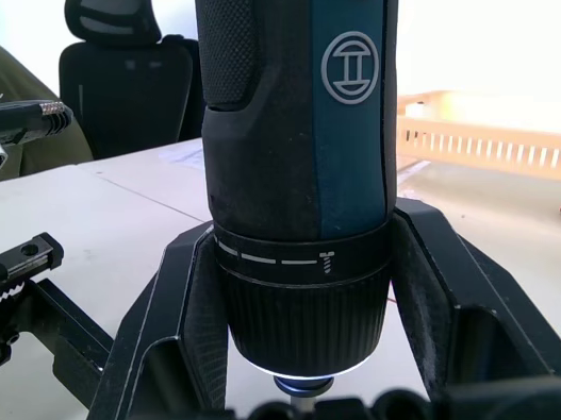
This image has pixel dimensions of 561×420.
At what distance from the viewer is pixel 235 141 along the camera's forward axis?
71 millimetres

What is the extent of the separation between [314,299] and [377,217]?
0.019m

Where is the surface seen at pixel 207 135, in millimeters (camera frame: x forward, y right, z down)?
(77, -14, -14)

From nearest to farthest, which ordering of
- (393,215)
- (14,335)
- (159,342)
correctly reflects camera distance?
1. (159,342)
2. (393,215)
3. (14,335)

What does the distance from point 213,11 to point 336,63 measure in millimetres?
22

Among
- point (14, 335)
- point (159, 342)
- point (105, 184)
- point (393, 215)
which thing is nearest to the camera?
point (159, 342)

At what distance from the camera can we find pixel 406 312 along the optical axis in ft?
0.269

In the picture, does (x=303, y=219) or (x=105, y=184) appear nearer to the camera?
(x=303, y=219)

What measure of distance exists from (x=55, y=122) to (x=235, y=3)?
0.314ft

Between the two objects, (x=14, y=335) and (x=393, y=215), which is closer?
(x=393, y=215)

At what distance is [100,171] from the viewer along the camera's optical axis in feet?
2.019

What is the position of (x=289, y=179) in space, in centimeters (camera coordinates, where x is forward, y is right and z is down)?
(7.0, 0.1, -0.5)

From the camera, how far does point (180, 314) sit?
0.208 feet

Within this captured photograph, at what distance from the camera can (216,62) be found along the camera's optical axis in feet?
0.232

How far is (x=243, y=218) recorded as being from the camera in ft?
0.247

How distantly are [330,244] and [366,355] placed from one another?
3.4 centimetres

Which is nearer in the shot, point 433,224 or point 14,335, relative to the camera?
point 433,224

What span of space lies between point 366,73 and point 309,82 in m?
0.010

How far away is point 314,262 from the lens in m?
0.075

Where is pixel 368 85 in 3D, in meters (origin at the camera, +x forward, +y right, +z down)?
(0.070, 0.014, -0.020)

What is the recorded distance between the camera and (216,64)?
0.071 meters

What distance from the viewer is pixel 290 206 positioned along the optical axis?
7.2 cm
